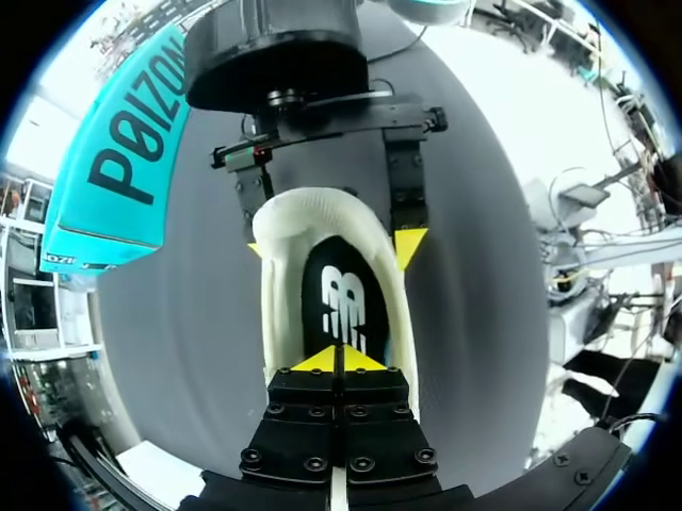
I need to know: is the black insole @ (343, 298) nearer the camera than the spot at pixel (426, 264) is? Yes
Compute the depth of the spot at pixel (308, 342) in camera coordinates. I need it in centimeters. It's roughly 15 centimeters from the lens.
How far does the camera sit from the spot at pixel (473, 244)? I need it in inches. 7 inches.
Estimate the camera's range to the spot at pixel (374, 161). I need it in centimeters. Estimated at 19 centimeters.
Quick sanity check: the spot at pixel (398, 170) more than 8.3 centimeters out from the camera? Yes
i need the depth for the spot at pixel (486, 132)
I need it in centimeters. Depth: 18 centimeters.
